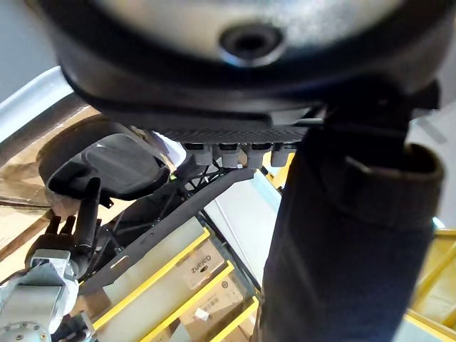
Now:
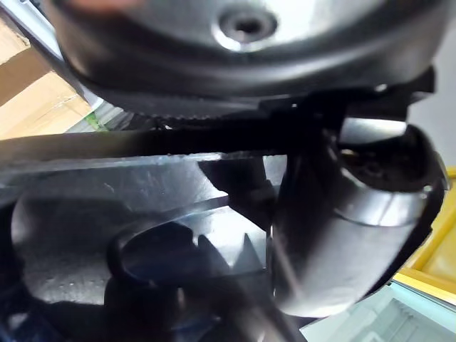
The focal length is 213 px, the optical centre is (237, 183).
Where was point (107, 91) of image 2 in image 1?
on the gripper
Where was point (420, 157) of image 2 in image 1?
on the gripper
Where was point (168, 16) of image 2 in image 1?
moved
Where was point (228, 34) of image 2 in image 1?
moved
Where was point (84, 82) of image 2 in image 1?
on the gripper
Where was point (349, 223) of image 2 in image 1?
moved
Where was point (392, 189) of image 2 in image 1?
on the gripper
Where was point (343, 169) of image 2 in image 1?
on the gripper
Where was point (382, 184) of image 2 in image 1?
on the gripper
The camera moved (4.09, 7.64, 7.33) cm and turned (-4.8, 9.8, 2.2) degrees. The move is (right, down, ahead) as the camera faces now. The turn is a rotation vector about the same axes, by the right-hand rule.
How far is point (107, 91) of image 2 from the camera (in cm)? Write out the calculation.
In image 1: it moves with the camera, so can't triangulate
Depth ≈ 6.0 cm
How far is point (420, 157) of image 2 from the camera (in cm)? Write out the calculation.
In image 1: it moves with the camera, so can't triangulate
Depth ≈ 5.3 cm
